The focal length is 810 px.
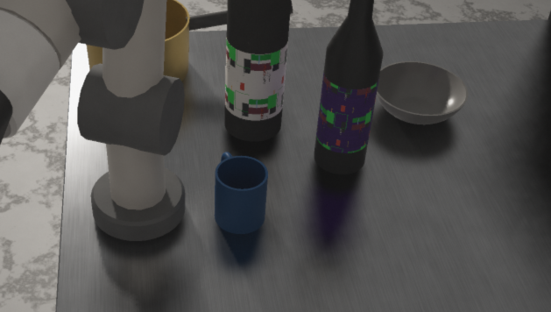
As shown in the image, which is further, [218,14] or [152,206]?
[218,14]

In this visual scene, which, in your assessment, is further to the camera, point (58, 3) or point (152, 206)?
point (152, 206)

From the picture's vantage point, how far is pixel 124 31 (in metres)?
0.64

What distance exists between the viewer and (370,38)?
1.05 metres

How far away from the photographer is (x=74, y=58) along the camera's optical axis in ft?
4.47

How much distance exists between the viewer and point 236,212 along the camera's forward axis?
1043mm

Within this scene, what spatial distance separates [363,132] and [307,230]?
16.5 centimetres

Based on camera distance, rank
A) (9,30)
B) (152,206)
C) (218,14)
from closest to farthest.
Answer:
(9,30)
(152,206)
(218,14)

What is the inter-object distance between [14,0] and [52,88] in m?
2.07

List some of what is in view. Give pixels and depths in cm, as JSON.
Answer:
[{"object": "mug", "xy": [236, 202], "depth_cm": 103.2}, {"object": "bottle", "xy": [349, 82], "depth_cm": 107.2}, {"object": "bowl", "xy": [420, 92], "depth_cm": 133.3}]

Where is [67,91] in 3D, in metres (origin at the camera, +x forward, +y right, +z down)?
(2.572, -0.664, -0.206)

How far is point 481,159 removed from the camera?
121.9 centimetres

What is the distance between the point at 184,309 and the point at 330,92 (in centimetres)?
35.2

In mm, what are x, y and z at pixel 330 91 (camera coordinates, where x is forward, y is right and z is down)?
(1096, 75, -87)

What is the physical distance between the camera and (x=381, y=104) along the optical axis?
1.31 meters

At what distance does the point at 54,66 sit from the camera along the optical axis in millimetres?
591

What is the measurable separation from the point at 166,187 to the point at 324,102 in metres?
0.25

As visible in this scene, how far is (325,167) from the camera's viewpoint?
3.857ft
